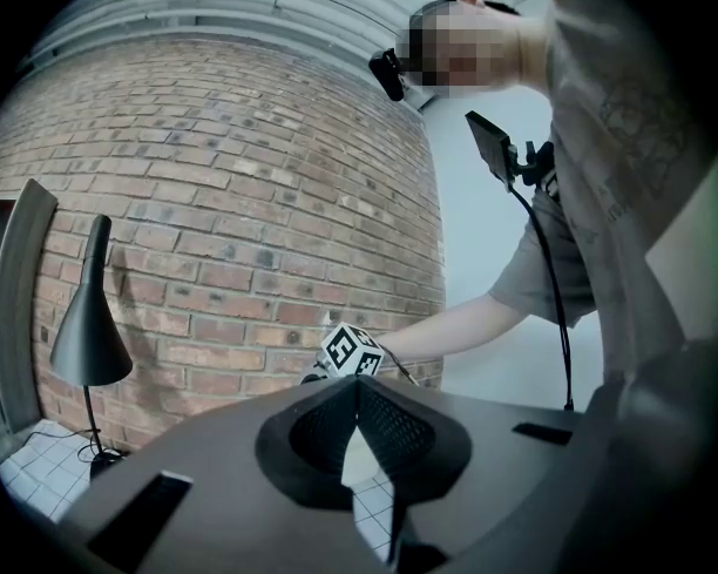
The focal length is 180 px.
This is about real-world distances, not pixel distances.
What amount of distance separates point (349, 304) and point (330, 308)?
56mm

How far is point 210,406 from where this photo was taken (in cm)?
26.8

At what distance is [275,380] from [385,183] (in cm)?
73.3

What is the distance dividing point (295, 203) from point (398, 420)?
1.636ft

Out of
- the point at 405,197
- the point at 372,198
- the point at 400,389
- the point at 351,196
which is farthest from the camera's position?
the point at 405,197

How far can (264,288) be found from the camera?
0.37 meters

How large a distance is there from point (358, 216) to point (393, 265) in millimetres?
199

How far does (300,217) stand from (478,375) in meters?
0.81

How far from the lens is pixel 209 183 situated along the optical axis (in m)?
0.32

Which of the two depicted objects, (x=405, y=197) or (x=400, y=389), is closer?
(x=400, y=389)

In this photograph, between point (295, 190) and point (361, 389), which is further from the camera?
point (295, 190)

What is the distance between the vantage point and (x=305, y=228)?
17.41 inches

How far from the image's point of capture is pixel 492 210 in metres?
0.60

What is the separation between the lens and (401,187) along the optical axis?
2.227 feet

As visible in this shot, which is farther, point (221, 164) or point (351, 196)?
point (351, 196)

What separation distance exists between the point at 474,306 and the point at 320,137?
68.0cm

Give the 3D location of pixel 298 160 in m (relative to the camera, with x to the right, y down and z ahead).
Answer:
(-0.178, -0.381, 0.450)

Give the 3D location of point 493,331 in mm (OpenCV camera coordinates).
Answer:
(240, 79, 271)

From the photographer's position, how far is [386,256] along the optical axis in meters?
0.58

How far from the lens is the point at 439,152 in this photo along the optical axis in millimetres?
857

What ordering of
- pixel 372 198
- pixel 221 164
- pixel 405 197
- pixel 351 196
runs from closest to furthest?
pixel 221 164 < pixel 351 196 < pixel 372 198 < pixel 405 197

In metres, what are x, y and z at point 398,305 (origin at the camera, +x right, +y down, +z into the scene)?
(0.131, 0.063, 0.582)

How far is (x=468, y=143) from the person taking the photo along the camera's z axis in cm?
69.6
